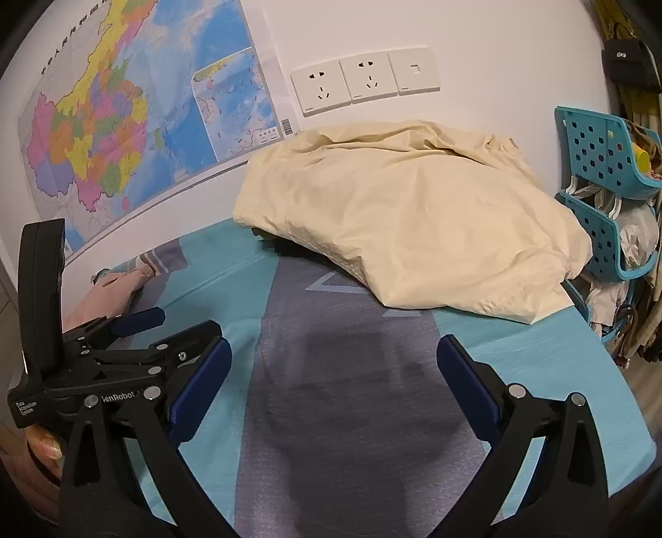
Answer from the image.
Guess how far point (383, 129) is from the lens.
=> 311 millimetres.
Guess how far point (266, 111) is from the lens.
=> 368 millimetres.
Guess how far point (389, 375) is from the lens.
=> 170 millimetres.
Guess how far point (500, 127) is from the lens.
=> 370 millimetres.
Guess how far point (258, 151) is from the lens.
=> 415 millimetres.
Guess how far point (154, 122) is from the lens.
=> 350 millimetres.
